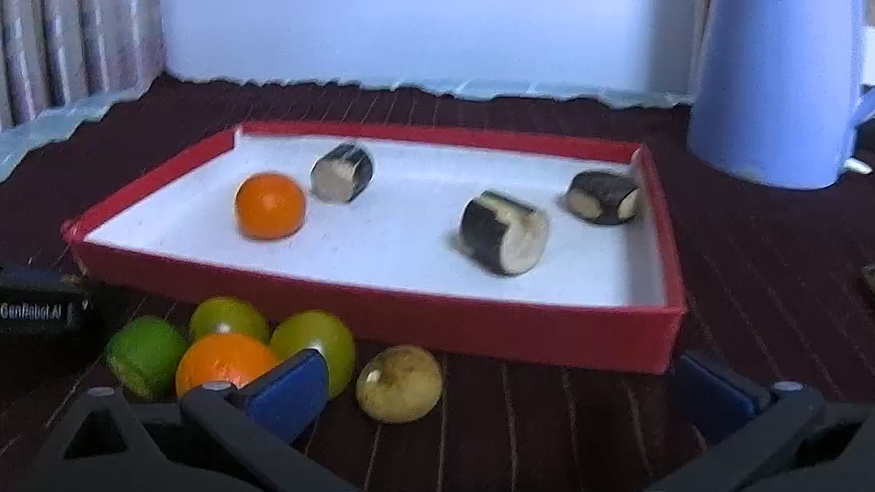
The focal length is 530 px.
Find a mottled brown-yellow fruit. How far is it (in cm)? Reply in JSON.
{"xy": [399, 384], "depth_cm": 17.4}
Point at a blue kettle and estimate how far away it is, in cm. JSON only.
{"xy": [779, 111], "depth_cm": 38.2}
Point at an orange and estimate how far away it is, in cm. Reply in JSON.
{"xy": [268, 201], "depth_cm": 28.2}
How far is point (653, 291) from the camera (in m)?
0.240
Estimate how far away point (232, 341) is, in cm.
16.0
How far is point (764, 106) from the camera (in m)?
0.388
